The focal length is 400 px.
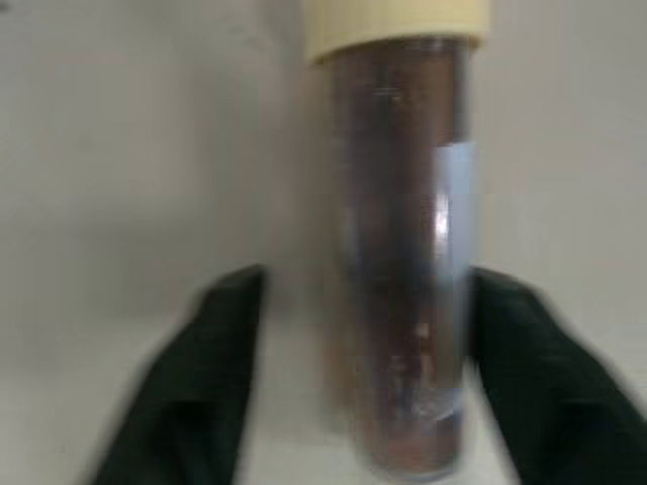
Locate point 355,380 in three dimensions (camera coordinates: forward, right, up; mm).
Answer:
(87, 7, -30)

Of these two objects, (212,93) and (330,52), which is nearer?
(330,52)

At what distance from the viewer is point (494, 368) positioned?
0.08m

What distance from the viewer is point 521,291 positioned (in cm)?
7.7

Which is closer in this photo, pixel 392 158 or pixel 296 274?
pixel 392 158

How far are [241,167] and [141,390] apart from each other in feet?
0.18

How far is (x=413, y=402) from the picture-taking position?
82 mm

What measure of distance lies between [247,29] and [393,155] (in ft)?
0.16

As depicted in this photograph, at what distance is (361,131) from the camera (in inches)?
2.76

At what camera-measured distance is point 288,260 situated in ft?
0.34

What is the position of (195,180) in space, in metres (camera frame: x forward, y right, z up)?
(0.100, -0.032, 0.016)

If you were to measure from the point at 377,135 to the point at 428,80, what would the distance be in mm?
12

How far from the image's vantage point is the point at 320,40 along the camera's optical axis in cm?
6.8

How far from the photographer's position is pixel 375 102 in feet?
0.22

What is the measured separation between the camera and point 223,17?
9.0 cm

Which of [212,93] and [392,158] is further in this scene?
[212,93]

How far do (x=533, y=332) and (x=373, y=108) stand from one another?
4.7cm

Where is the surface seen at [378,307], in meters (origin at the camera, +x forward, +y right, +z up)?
(0.078, 0.011, -0.012)

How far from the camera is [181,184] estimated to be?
10.0cm

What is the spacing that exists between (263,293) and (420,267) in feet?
0.14
